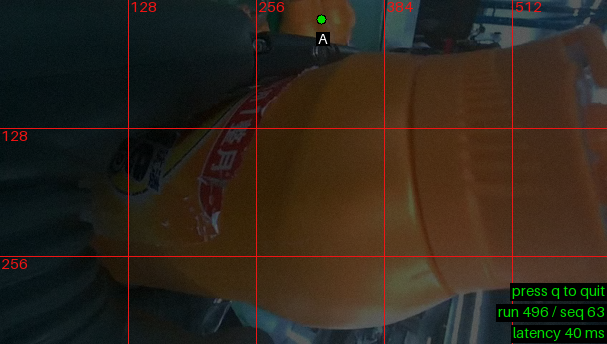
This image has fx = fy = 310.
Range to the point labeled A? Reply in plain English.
Roughly 41 cm from the viewpoint.

